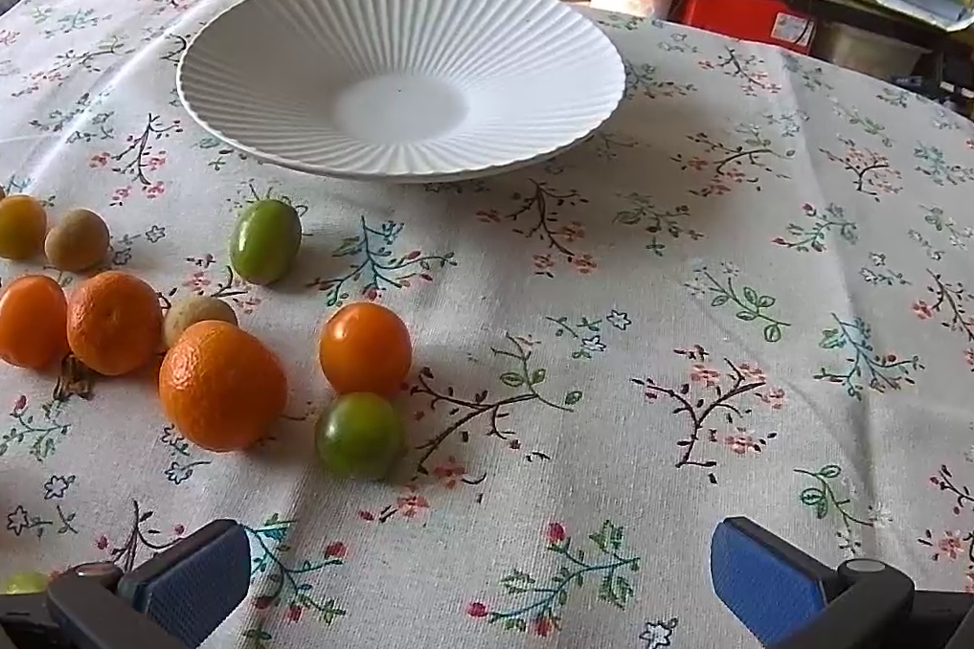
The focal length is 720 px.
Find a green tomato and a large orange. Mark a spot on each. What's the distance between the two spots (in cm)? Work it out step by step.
Green tomato: at (359, 434), depth ≈ 20.7 cm
Large orange: at (220, 386), depth ≈ 19.5 cm
Difference across the image ≈ 4.1 cm
Depth difference = 20.7 − 19.5 = 1.2 cm
Straight-line distance = √(difference across the image² + depth difference²) = √(4.1² + 1.2²) = 4.3 cm
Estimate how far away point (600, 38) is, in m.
0.33
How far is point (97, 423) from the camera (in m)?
0.22
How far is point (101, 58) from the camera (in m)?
0.36
